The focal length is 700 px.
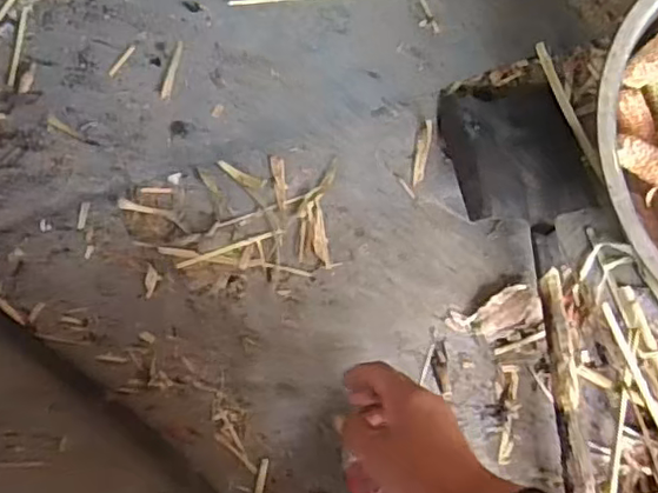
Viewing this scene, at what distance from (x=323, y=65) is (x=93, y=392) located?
0.35 meters

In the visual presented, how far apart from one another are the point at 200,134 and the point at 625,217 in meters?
0.36

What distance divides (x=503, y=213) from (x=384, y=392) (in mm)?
198

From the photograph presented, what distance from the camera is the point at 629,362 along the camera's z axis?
23.95 inches

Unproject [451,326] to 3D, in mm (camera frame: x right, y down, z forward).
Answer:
(107, 67, 615)

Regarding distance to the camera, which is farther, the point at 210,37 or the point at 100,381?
the point at 210,37

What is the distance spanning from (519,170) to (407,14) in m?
0.20

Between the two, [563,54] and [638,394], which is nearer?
[638,394]

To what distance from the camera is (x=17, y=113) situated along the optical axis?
0.62m

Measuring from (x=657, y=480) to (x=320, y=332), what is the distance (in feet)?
1.01

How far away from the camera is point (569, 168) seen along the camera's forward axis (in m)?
0.62

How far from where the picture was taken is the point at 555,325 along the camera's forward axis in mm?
586

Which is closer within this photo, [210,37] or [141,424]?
[141,424]

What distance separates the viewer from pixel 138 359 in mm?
591

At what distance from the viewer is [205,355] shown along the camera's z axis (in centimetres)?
59.6

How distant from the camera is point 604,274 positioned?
63.6 cm

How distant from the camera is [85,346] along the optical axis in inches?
23.29

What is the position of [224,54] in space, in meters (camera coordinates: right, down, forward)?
(-0.099, -0.182, 0.642)

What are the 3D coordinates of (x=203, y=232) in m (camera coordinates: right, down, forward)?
(-0.111, -0.015, 0.617)

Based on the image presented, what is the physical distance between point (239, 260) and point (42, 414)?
19.9 centimetres

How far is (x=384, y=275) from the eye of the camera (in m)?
0.62
